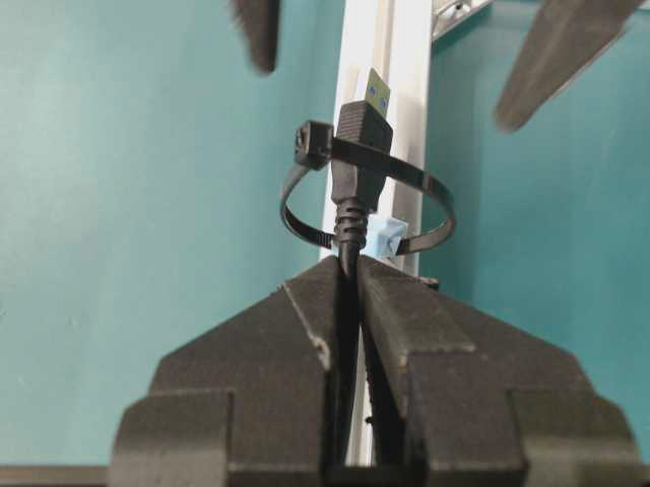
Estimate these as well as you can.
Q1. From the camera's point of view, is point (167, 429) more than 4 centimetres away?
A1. Yes.

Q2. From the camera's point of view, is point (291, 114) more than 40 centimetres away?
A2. No.

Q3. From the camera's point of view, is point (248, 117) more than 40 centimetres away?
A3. No.

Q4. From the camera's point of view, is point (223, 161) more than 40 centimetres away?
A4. No.

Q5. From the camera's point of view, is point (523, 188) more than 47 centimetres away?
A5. No.

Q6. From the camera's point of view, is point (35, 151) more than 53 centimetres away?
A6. No.

